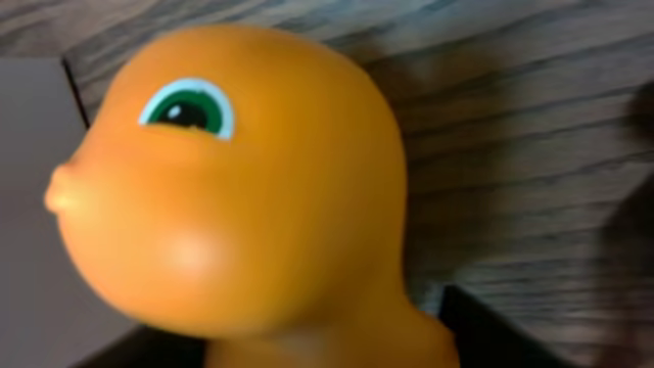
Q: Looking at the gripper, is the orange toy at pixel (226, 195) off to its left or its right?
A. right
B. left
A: B
